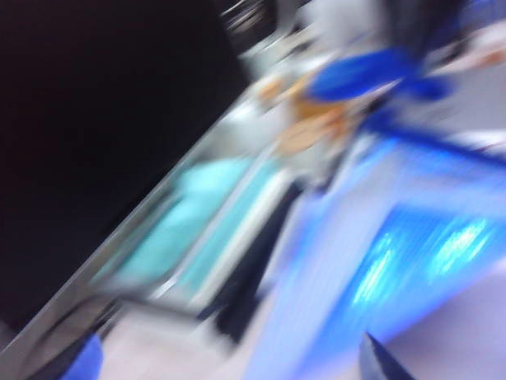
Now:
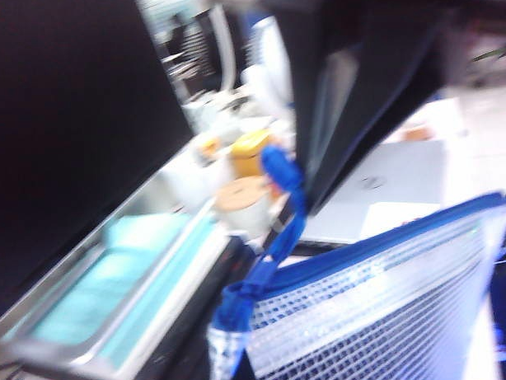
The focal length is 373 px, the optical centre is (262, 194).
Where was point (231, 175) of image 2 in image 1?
[292, 118]
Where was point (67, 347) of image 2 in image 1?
[153, 276]
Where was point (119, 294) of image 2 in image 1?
[193, 231]
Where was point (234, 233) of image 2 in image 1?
[296, 175]
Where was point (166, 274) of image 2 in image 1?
[234, 213]
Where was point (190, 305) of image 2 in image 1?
[258, 241]
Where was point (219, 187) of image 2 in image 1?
[280, 132]
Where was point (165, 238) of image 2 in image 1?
[230, 181]
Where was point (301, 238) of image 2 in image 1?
hidden
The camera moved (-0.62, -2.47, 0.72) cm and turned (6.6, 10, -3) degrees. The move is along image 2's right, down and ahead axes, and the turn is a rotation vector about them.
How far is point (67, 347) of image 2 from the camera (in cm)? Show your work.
Same point in image 1: (153, 276)
Lens distortion: small
With the camera's turn undone = (153, 276) rotated by (-6.6, -10, 3) degrees = (67, 322)
Parallax in y = 322 − 347 = -25 px
Pixels from centre = 322 − 194 = 128 px
Depth = (focal length × move down − pixels from centre × move ahead) / parallax = (373 × (-2.47) − 128 × 0.72) / (-25) = (-921.31 − 92.16) / (-25) = -1013.47 / (-25) = 40.5 cm
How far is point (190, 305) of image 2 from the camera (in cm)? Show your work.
Same point in image 1: (258, 241)
Lens distortion: small
With the camera's turn undone = (258, 241) rotated by (-6.6, -10, 3) degrees = (188, 285)
Parallax in y = 285 − 305 = -20 px
Pixels from centre = 285 − 194 = 91 px
Depth = (focal length × move down − pixels from centre × move ahead) / parallax = (373 × (-2.47) − 91 × 0.72) / (-20) = (-921.31 − 65.52) / (-20) = -986.83 / (-20) = 49.3 cm
